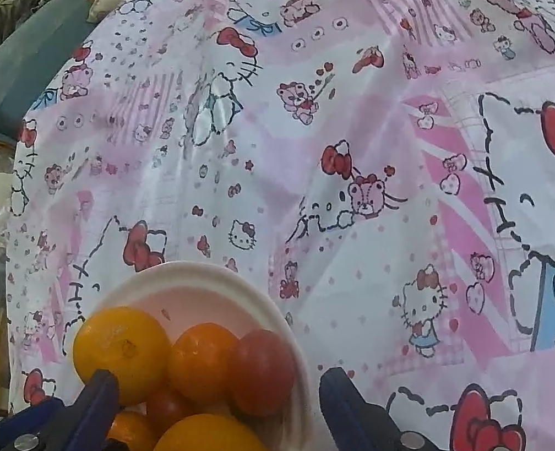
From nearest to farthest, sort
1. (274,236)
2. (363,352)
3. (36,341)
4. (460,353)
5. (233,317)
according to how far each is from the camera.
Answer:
(460,353) < (363,352) < (233,317) < (274,236) < (36,341)

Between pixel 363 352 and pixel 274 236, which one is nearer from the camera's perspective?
pixel 363 352

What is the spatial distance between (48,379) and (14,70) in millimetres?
442

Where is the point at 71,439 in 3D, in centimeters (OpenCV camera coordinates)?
(-4.9, 5.1, 5.9)

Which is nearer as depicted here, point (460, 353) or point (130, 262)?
point (460, 353)

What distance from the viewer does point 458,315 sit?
0.418ft

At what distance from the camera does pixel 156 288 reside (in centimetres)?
21.0

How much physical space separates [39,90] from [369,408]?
1.814 ft

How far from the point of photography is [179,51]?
35.9 cm

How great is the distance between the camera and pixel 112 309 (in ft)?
0.593

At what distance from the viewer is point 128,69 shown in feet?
1.242

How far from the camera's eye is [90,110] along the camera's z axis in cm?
36.2

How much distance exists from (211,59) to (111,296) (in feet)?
0.708

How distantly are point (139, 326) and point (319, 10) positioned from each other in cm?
31.6

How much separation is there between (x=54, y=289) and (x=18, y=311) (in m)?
0.153

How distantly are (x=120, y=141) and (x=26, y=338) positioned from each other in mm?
219

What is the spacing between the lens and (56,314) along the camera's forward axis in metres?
0.244

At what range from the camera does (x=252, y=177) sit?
217mm

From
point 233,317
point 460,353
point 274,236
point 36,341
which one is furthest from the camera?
point 36,341

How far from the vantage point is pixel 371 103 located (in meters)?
0.204

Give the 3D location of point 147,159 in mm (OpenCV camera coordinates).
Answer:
(-117, -65, 296)

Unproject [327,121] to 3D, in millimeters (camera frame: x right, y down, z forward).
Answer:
(35, -70, 219)

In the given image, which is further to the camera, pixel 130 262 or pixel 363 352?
pixel 130 262
